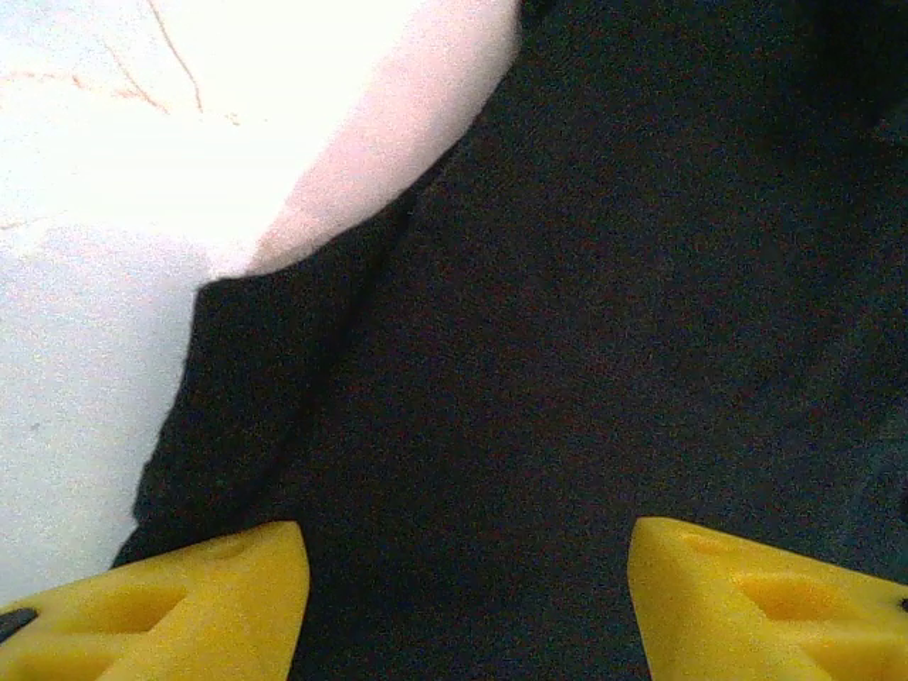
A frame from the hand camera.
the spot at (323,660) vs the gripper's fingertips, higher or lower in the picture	Lower.
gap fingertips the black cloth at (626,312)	3.2 inches.
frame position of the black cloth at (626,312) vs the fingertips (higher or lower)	Higher.
